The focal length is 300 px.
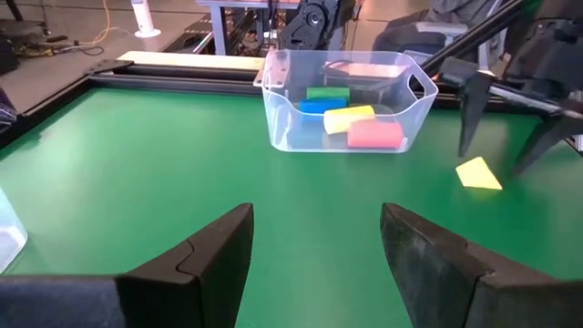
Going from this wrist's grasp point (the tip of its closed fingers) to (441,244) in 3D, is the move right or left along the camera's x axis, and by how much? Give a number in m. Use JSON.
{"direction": "right", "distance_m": 0.027}

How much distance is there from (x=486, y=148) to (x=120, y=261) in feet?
1.386

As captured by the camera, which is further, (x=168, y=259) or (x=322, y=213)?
(x=322, y=213)

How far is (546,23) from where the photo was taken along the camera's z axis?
0.934ft

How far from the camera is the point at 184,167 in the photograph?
0.337 m

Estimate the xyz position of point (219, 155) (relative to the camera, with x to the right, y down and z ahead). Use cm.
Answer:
(-8.9, -1.4, 35.4)

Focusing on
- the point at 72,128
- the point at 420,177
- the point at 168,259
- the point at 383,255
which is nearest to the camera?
the point at 168,259

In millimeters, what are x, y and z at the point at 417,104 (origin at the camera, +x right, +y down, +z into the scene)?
(135, -68, 319)

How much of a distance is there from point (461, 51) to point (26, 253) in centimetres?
53.2

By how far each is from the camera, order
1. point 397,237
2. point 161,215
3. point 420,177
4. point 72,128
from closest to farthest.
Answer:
point 397,237
point 161,215
point 420,177
point 72,128

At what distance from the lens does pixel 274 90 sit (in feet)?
1.481

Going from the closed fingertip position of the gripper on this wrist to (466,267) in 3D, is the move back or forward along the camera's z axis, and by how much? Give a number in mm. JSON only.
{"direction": "back", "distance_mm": 47}

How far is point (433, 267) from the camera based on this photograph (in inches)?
2.91

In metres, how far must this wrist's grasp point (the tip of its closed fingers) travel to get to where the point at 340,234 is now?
0.167

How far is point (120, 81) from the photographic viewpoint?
1.590ft

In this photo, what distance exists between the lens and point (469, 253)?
6.8 centimetres

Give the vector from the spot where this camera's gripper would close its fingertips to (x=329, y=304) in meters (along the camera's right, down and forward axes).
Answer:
(0.016, 0.083, 0.108)

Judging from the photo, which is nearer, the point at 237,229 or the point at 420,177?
the point at 237,229

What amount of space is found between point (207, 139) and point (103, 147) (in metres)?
0.127

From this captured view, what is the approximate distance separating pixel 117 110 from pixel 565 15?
54.3 centimetres

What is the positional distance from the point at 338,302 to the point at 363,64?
1.067 ft

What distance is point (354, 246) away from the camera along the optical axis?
0.844 feet

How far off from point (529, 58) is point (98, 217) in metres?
0.443

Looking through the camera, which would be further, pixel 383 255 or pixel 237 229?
pixel 383 255

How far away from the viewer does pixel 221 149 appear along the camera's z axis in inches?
14.28

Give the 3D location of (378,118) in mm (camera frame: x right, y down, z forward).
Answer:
(94, -53, 326)

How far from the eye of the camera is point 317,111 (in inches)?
15.69
